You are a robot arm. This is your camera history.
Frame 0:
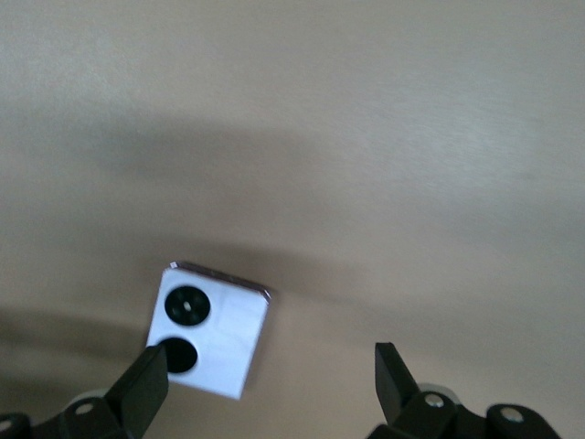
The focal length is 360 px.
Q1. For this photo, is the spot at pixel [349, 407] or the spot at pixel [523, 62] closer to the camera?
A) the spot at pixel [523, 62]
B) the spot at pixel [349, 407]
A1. A

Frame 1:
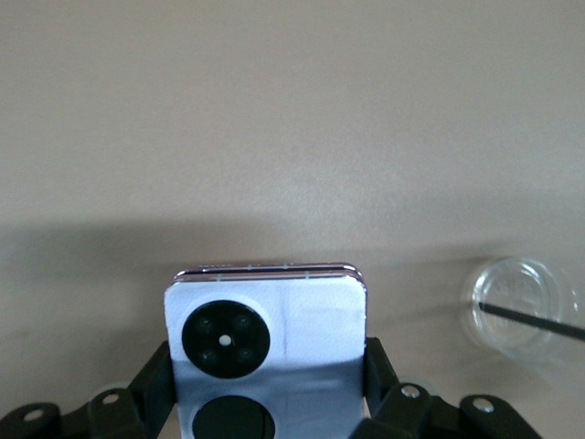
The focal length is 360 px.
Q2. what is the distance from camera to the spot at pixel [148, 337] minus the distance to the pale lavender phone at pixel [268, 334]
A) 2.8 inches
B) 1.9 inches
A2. A

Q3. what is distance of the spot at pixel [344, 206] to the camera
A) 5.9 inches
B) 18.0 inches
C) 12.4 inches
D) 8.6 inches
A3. D

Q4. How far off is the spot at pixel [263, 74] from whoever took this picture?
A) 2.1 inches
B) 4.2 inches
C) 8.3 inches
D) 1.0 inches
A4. C

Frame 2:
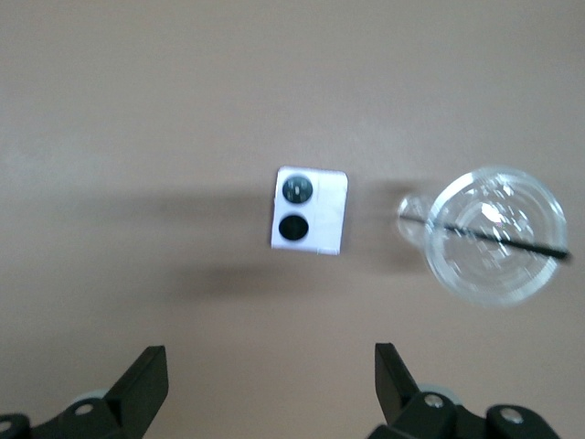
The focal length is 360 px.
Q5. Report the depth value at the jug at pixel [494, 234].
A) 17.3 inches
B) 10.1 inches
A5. B

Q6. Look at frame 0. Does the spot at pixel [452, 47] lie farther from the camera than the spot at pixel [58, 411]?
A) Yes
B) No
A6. B

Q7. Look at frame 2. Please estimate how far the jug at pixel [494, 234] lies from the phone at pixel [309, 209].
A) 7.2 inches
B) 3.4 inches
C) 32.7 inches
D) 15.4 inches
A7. A

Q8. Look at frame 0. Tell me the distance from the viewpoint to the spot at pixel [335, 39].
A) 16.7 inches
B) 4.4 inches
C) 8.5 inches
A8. C

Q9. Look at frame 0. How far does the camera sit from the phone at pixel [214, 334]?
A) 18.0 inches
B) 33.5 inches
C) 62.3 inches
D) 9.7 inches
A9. D

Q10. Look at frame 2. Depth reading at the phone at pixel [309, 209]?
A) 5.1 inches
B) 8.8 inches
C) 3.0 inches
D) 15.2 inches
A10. D

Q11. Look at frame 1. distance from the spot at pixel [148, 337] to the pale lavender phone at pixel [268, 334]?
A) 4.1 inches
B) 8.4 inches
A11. A

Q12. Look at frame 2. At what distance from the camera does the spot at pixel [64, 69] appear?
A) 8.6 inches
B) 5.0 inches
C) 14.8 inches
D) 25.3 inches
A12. C

